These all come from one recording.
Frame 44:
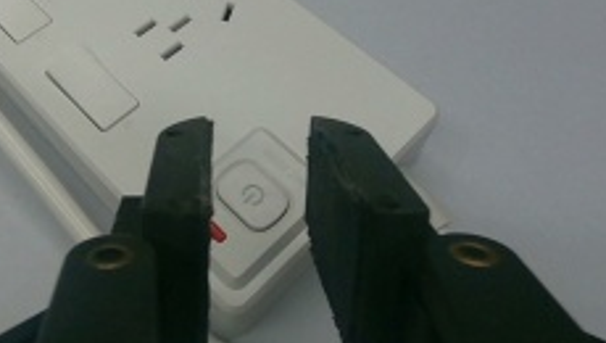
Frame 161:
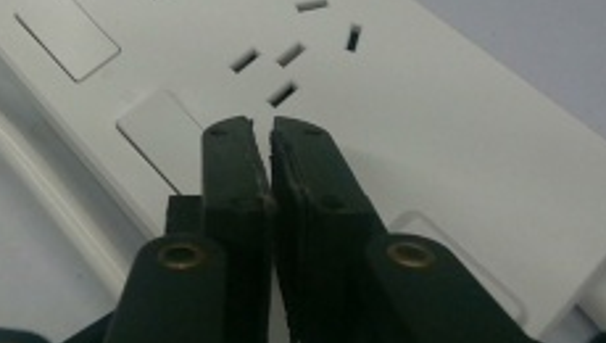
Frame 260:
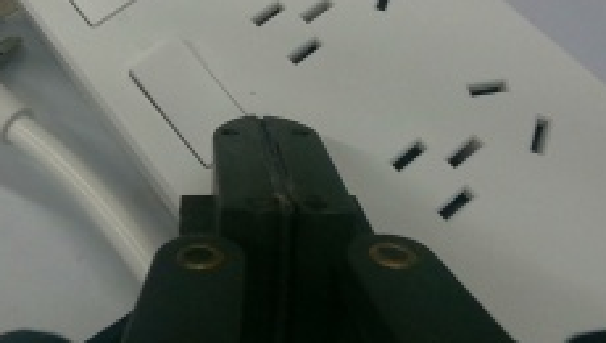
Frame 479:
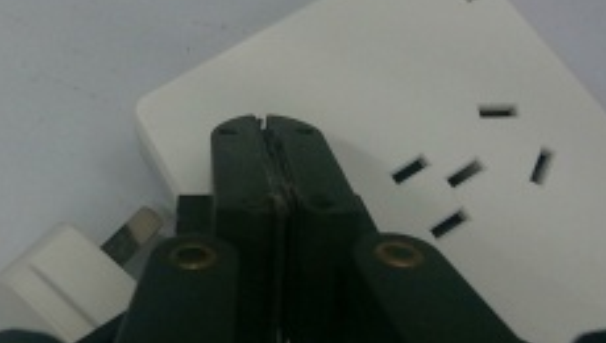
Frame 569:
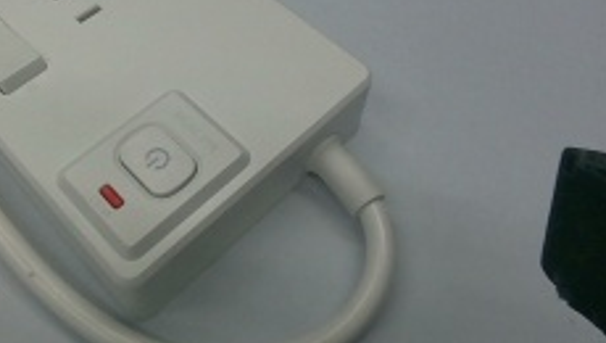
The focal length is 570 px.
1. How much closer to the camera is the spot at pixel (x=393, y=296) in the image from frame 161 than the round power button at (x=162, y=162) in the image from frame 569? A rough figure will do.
7 centimeters.
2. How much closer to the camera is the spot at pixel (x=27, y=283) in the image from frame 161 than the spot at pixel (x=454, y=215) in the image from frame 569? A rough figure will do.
3 centimeters.
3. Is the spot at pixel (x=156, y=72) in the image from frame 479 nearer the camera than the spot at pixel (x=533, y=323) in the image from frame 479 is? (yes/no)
No.
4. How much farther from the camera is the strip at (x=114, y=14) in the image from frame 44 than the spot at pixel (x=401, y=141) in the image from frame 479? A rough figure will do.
5 centimeters.
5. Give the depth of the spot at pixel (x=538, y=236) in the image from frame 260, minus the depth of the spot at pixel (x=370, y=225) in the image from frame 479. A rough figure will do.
4 centimeters.
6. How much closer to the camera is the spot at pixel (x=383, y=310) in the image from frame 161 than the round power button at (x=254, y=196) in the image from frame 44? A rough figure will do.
8 centimeters.
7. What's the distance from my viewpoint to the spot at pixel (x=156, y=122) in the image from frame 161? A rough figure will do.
13 centimeters.
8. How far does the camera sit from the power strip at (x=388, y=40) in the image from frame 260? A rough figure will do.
13 centimeters.
